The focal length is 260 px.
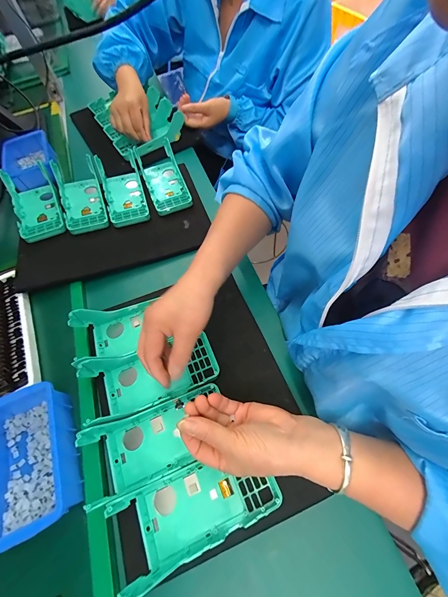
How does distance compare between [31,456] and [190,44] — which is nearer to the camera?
[31,456]

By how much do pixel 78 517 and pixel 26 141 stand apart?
2.465ft

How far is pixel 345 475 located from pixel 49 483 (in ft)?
1.081

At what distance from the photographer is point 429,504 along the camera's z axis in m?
0.215

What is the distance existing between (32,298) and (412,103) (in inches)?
20.70

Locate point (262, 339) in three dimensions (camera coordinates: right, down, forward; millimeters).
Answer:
(58, 61, 400)

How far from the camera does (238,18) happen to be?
0.568 metres

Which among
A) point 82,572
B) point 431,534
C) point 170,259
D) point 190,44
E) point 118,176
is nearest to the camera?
point 431,534

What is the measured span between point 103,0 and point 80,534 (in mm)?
1771

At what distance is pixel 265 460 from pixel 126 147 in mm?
711

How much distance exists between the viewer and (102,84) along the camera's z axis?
0.747 metres

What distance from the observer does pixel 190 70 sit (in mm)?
716

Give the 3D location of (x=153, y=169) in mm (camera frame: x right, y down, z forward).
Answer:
(-155, -285, 584)

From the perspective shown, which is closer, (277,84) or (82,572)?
(82,572)

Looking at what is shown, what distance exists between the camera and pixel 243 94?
64.9 cm

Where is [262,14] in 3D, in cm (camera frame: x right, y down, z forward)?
(8.0, -58.9, 54.9)

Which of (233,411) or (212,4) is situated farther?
(212,4)

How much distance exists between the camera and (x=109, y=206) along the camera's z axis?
0.529m

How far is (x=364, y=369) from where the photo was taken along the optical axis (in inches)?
7.91

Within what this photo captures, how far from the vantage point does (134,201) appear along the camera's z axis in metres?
0.537

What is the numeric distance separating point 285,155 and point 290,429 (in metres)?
0.292

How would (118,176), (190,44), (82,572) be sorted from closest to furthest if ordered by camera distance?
1. (82,572)
2. (118,176)
3. (190,44)

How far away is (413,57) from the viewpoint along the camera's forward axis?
0.148 meters
